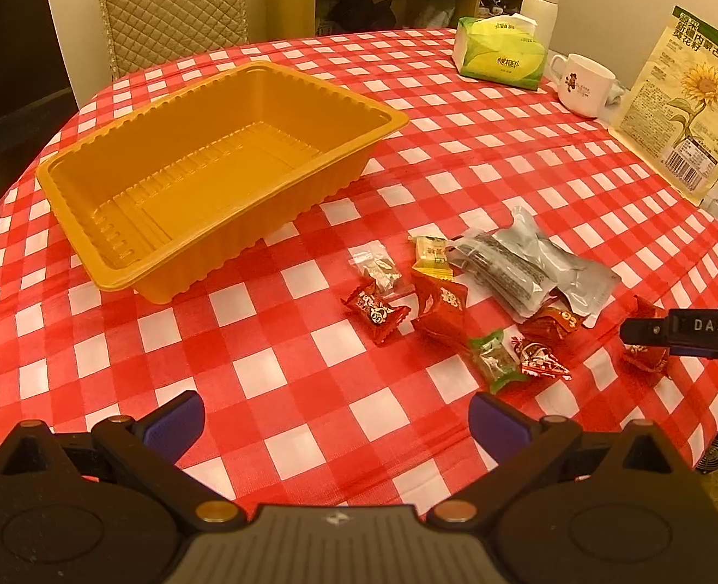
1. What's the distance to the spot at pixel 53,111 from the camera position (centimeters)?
191.2 centimeters
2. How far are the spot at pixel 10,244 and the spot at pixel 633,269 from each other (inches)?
24.6 inches
